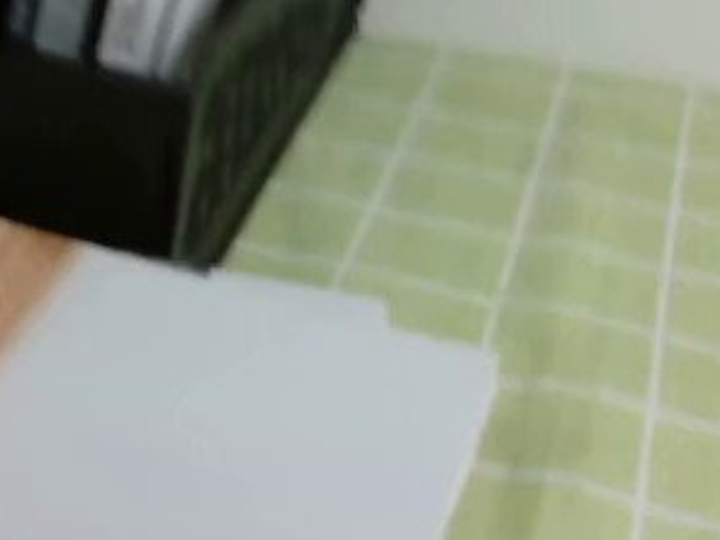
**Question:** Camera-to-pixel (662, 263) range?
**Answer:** About 471 millimetres.

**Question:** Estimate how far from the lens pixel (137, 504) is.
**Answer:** About 293 millimetres.

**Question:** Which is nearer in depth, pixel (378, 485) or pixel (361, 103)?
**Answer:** Pixel (378, 485).

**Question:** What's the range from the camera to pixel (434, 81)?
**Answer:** About 557 millimetres.

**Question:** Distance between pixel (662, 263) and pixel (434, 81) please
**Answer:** About 128 millimetres.

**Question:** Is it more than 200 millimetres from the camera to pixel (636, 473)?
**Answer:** Yes.

